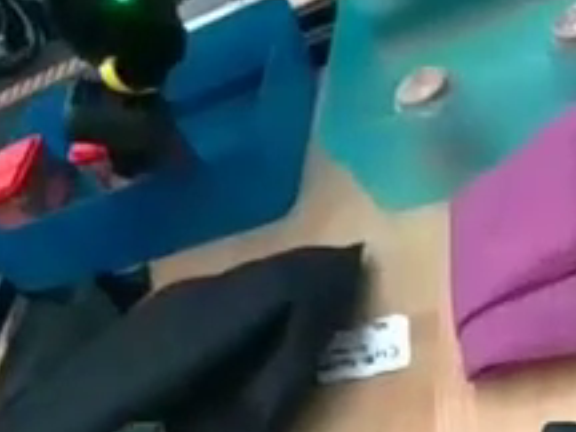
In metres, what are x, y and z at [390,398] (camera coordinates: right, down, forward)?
(0.050, 0.089, 0.414)

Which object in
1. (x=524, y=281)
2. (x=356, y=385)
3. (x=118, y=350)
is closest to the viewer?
(x=524, y=281)

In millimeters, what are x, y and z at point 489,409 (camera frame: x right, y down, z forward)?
(90, 87, 383)

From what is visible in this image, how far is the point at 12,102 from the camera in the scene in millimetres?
3631

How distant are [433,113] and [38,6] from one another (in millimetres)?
229

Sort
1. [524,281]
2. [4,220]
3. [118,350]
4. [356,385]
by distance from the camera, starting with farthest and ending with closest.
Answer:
[4,220] > [118,350] > [356,385] > [524,281]

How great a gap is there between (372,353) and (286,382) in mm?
57

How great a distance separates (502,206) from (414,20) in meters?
0.247

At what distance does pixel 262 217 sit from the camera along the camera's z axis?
0.569 meters

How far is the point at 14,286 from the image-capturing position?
2.160 feet

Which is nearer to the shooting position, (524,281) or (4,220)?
(524,281)

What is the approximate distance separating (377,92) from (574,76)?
6.73 inches

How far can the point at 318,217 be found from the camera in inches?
21.67

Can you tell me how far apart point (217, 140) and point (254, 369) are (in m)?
0.286

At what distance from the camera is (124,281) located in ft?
1.891

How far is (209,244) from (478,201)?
0.208 m

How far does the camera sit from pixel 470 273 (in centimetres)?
41.5

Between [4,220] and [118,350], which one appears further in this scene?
[4,220]

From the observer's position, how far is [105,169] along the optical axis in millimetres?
587

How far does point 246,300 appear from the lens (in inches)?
17.55

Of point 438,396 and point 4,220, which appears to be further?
point 4,220

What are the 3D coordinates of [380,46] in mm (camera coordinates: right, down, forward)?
(64, -117, 631)

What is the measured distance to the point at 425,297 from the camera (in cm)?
45.4
